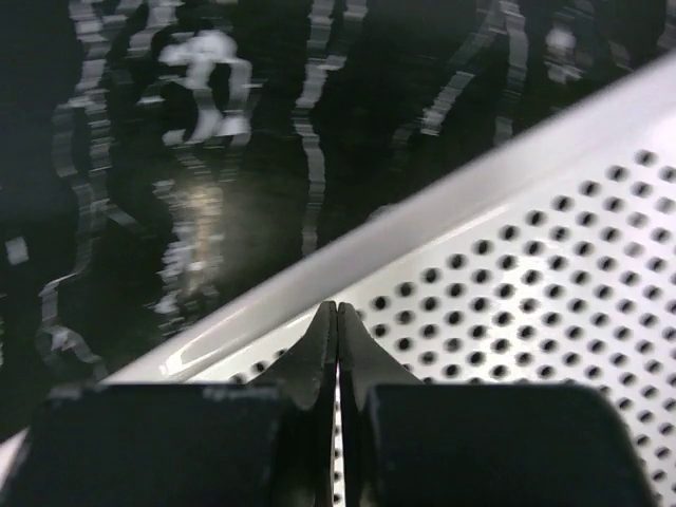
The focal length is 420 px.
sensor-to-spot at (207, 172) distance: 0.17m
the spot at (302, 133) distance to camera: 0.17m
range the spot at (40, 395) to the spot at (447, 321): 0.19m
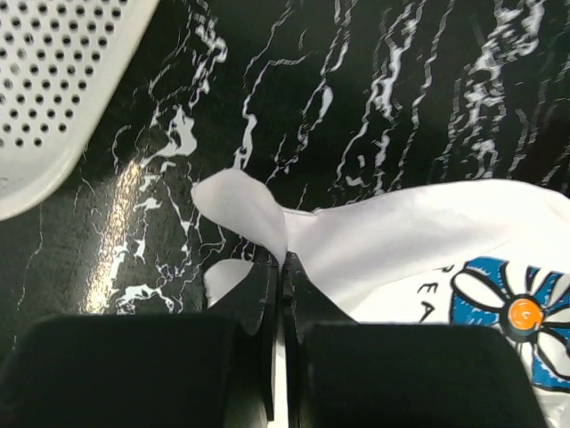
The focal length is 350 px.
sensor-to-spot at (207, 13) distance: 0.28m
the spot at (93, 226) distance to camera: 0.28m
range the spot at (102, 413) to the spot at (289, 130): 0.29m
